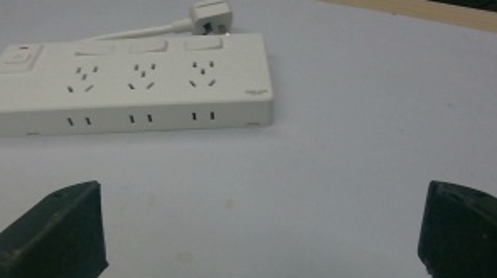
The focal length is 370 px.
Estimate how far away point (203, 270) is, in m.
0.195
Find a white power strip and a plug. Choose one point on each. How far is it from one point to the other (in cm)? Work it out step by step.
White power strip: pixel (154, 83), depth ≈ 26.1 cm
Plug: pixel (211, 12), depth ≈ 31.1 cm
Gap in the image plane ≈ 8.3 cm
Depth gap = 31.1 − 26.1 = 5.0 cm
Straight-line distance = √(gap in the image plane² + depth gap²) = √(8.3² + 5.0²) = 9.7 cm
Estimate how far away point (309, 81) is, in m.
0.296
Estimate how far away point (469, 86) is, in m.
0.286
